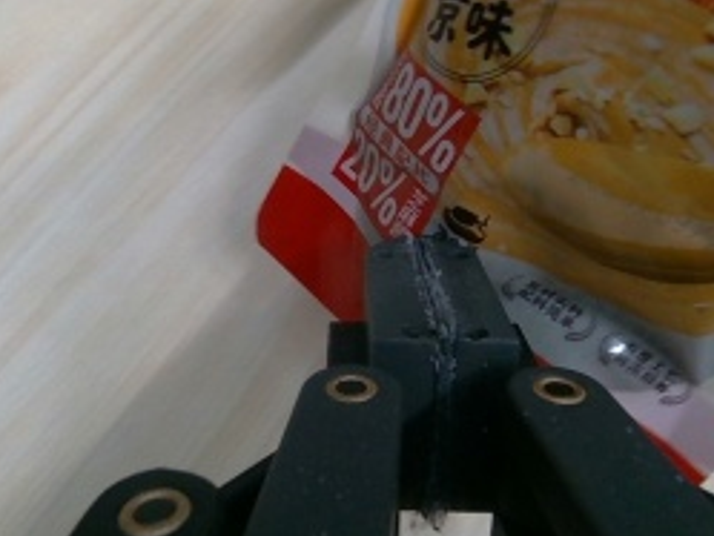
How much distance separates the camera from the point at (213, 179) (centimeters)? Number only.

15.8

Guess how far the point at (12, 457) is from the lens. Use centimeters. Number only.

12.9

Quick one: the point at (162, 47) or the point at (377, 442), which is farther out from the camera?

point at (162, 47)

From the camera, how far is the point at (543, 170) (centimeters)? Number only.

10.8

From where this photo was taken, how far away is the point at (342, 47) (centimeters)? Number only.

17.9

What's the distance to the point at (514, 144) from the camera position (centimeters)? Number only.

11.0

